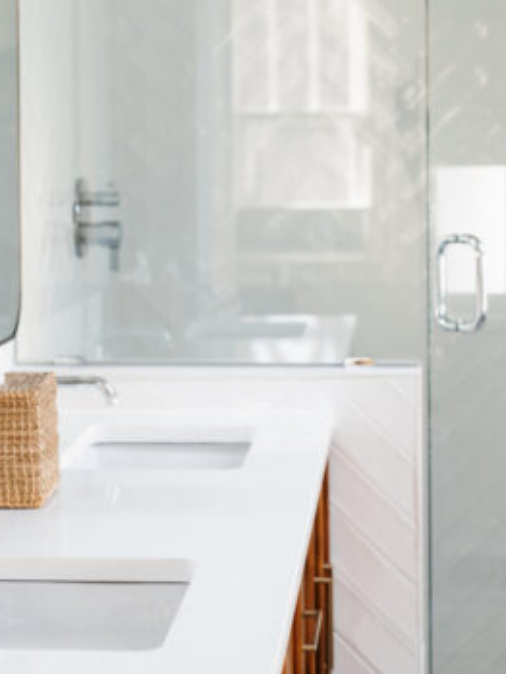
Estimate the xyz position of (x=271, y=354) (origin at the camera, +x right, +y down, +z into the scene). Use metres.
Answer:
(0.03, 0.03, 2.99)

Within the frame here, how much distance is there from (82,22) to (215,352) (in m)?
0.65

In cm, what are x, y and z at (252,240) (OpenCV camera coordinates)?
(0, -18, 299)

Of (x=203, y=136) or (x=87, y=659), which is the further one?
(x=203, y=136)

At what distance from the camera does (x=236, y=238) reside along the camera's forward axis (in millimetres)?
2992

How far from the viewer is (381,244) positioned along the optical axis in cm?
297

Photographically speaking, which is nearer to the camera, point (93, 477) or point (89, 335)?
point (93, 477)

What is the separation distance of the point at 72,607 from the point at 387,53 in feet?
4.51

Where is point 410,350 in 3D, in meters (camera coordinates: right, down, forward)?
(0.28, 0.02, 2.95)

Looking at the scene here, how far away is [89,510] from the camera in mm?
2158

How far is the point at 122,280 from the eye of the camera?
301cm

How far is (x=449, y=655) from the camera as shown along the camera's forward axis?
9.89 ft

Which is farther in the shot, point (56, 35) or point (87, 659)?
point (56, 35)

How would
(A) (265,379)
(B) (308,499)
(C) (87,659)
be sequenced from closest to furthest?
(C) (87,659), (B) (308,499), (A) (265,379)

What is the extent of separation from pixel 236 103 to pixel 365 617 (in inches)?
36.6

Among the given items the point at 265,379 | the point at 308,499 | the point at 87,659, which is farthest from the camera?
the point at 265,379

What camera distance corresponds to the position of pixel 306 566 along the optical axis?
7.26ft

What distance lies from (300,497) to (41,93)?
1035mm

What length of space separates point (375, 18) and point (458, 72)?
0.18 meters

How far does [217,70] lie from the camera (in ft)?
9.66

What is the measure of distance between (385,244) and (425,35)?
38cm

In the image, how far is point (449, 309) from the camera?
2949mm

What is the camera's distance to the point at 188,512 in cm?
213
